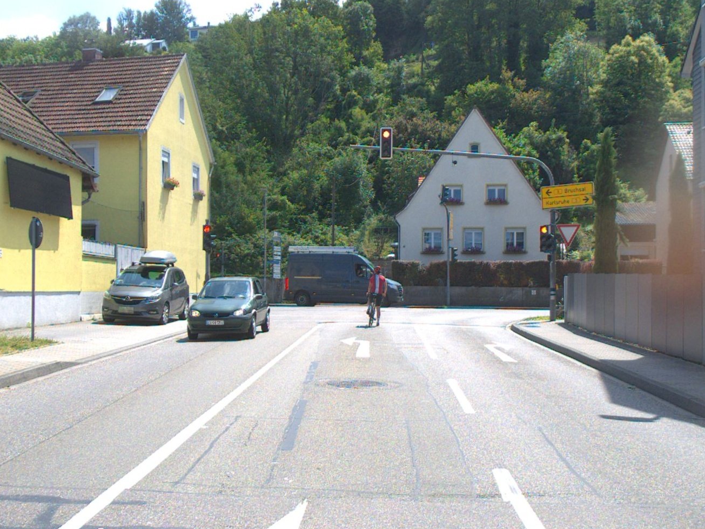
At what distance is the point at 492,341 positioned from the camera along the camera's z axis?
20.9m

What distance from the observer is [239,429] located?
8774 millimetres

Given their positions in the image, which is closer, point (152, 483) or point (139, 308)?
point (152, 483)

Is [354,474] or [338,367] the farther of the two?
[338,367]

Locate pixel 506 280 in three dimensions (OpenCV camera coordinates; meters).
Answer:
(8.76, 0.89, 50.16)

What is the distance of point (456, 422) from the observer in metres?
9.38

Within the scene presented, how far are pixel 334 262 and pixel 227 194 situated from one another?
57.5 ft

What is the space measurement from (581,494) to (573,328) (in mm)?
17836

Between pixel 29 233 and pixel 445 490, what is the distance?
685 inches

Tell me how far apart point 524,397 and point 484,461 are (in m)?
4.01

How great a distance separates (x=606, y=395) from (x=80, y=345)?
35.4 ft

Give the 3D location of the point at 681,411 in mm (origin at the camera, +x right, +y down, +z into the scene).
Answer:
(3992, 1702, 10773)

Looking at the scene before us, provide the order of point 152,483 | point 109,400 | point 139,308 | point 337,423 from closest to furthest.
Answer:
point 152,483 → point 337,423 → point 109,400 → point 139,308

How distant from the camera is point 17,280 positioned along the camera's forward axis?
68.3 feet

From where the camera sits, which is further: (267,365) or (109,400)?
(267,365)

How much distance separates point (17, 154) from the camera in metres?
20.9

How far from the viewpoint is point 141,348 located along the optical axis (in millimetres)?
18225

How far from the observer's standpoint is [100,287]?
26.3 meters

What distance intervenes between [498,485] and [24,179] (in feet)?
56.4

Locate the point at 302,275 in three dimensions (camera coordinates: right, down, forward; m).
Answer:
(-2.50, 0.53, 43.71)

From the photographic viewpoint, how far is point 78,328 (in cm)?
2252

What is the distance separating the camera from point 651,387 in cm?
1260

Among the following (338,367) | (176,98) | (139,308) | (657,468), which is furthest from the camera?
(176,98)
